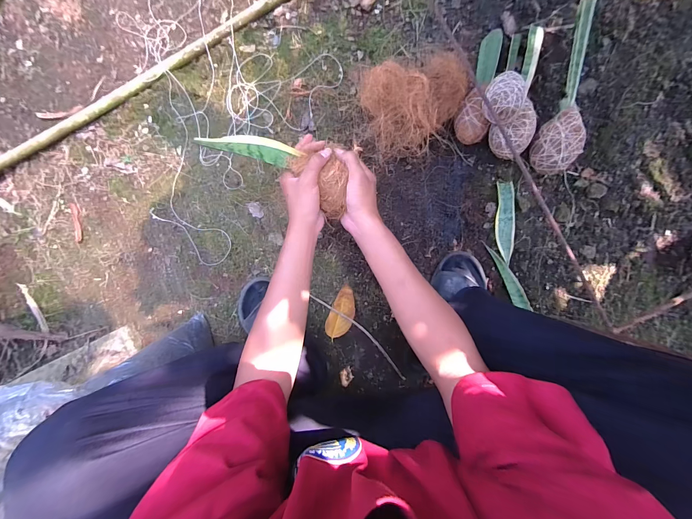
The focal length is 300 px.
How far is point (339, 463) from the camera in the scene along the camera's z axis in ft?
0.942

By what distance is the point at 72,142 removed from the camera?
0.660 meters

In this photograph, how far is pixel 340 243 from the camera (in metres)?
0.643

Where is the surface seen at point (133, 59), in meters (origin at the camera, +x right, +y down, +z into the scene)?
(-0.464, -0.438, 0.655)

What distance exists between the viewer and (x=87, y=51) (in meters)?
0.665

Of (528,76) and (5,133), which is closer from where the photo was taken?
(528,76)

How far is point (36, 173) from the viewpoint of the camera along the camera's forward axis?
664 mm

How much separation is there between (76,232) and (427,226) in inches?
30.31

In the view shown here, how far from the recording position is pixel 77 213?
669 mm

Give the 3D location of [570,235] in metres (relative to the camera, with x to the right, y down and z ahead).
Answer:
(0.455, -0.048, 0.605)

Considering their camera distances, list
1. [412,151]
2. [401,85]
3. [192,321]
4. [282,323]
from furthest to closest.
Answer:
[192,321] > [412,151] > [401,85] > [282,323]

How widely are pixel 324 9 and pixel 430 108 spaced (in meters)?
0.332

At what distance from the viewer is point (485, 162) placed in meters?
0.612

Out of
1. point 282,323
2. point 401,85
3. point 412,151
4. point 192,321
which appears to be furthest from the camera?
point 192,321

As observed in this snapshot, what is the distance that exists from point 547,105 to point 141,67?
86.0 centimetres

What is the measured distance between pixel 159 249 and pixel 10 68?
1.759 ft

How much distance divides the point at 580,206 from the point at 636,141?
0.559ft

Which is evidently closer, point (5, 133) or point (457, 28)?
point (457, 28)

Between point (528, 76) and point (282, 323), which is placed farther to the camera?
point (528, 76)

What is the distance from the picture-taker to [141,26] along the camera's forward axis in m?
0.651

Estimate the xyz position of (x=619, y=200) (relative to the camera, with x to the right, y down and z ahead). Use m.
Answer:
(0.547, -0.117, 0.597)

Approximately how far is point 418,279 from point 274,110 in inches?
19.24

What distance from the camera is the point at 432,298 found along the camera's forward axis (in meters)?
0.396
